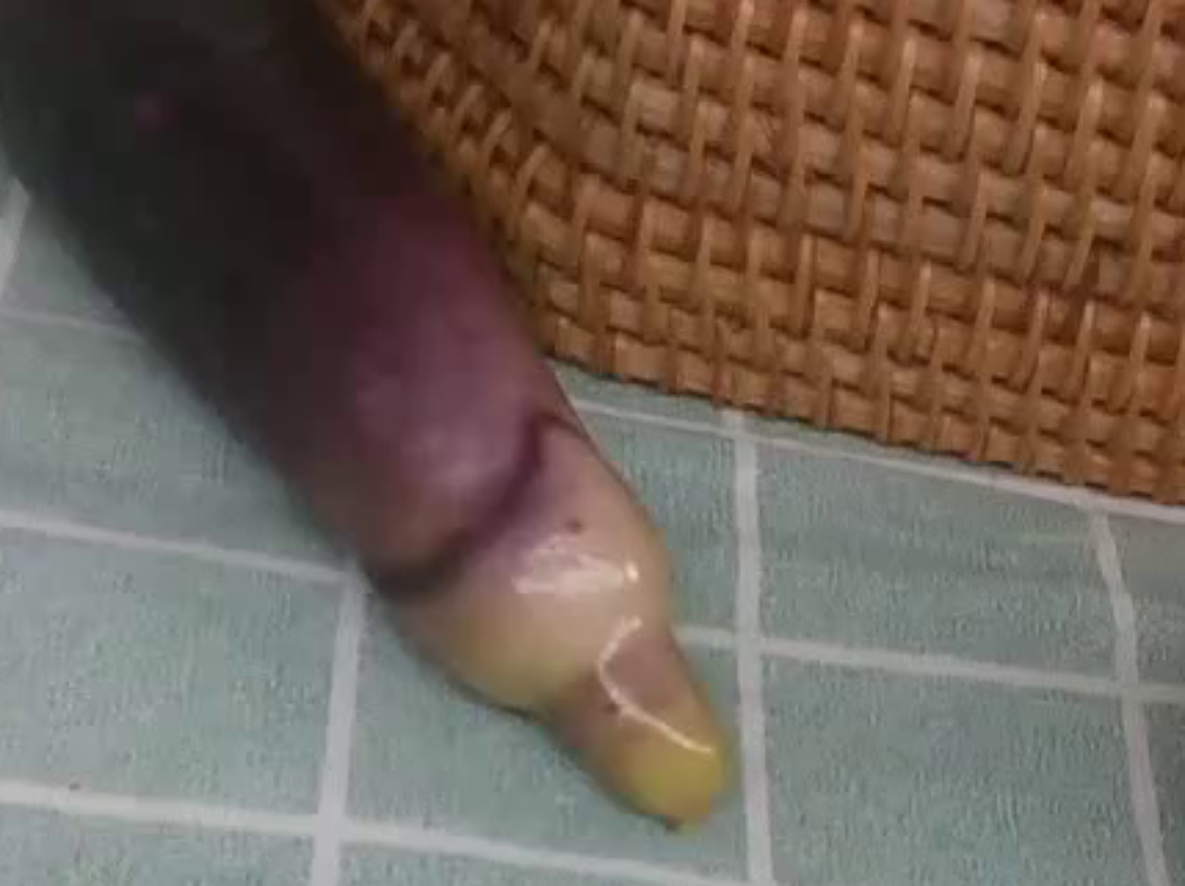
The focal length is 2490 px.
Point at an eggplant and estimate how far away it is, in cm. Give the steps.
Pixel: (222, 164)
Endpoints: (216, 412), (482, 230)
Size in the image = √((482 − 216)² + (412 − 230)²) = 322 px
Physical size ≈ 3.8 cm
Distance from the camera = focal length × physical size / size in the image = 2490 × 3.8 / 322 = 29.4 cm
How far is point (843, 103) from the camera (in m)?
0.294
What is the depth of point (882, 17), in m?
0.286
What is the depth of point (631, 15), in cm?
29.1
